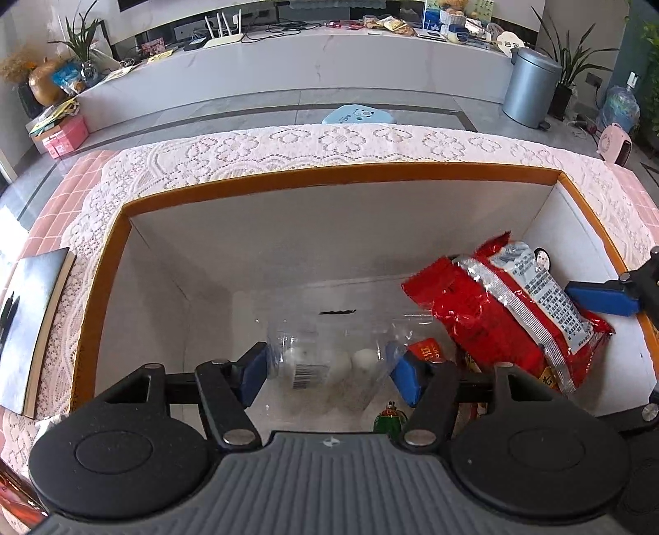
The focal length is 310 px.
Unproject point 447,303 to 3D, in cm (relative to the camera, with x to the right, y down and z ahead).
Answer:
(6.5, 1.6, 16.1)

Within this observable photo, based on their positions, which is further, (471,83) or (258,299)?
(471,83)

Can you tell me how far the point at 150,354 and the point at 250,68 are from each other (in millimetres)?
1506

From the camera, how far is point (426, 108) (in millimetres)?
1219

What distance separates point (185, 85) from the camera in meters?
1.241

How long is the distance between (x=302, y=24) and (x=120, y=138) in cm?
114.6

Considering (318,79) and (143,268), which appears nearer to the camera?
(143,268)

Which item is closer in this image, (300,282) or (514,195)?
(514,195)

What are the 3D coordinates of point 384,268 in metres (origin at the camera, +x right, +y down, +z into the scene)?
(0.043, -0.005, 0.242)

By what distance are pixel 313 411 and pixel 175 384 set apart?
0.122 meters

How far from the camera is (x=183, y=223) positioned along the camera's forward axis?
170 mm

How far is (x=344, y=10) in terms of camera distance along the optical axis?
1227 mm

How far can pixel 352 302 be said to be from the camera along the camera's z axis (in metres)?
0.237

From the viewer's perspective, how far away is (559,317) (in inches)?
5.05

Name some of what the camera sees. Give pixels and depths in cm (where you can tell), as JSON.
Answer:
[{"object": "orange-rimmed white box", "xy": [341, 175], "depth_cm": 15.9}, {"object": "lace-covered tabletop", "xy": [288, 144]}]

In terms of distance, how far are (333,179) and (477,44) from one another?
5.351 feet

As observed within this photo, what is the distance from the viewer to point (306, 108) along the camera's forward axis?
1.218 meters

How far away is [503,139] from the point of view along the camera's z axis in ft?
1.256
